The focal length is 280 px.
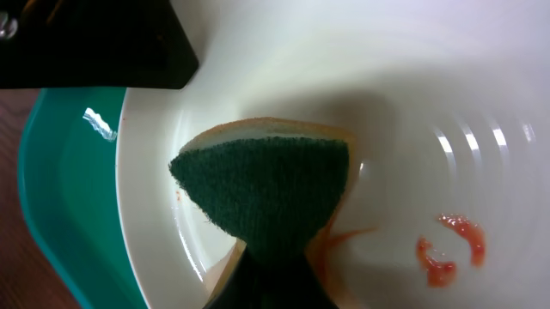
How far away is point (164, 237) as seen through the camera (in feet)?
0.421

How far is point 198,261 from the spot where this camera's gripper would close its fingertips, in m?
0.049

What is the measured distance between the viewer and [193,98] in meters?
0.123

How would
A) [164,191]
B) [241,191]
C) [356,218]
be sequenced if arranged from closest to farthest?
1. [241,191]
2. [356,218]
3. [164,191]

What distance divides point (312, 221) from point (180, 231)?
80 mm

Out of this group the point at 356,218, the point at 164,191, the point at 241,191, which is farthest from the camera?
the point at 164,191

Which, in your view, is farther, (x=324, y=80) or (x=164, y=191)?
(x=164, y=191)

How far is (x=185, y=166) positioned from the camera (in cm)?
7.8

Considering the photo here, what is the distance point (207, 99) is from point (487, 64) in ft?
0.331

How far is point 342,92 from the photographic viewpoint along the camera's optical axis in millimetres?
100

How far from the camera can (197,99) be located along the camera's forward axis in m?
0.123

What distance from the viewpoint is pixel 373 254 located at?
3.86 inches

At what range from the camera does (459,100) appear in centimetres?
8.7

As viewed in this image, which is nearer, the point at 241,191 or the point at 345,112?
the point at 241,191

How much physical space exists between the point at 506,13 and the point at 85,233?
20.7cm

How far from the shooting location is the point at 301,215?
7.3cm

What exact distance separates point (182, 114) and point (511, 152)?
0.399 feet

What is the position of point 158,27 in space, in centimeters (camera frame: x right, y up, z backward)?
(-3.8, 4.1, -9.1)

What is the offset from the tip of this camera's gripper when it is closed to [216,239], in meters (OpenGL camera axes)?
(-0.025, -0.004, -0.029)

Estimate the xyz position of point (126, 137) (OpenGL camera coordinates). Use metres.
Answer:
(-0.065, 0.007, -0.124)

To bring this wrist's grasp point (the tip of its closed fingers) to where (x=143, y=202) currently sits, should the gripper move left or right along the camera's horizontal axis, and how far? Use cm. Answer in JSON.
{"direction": "left", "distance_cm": 5.9}

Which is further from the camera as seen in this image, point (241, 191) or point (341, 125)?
point (341, 125)

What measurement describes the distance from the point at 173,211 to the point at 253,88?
69 mm

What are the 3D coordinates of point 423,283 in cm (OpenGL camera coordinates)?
(5.0, -4.4, -9.2)

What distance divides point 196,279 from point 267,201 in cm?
7.9

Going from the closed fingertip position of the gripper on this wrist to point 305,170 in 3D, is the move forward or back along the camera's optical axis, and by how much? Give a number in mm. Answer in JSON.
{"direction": "back", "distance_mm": 23}

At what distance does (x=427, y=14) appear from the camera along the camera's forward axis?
89 mm
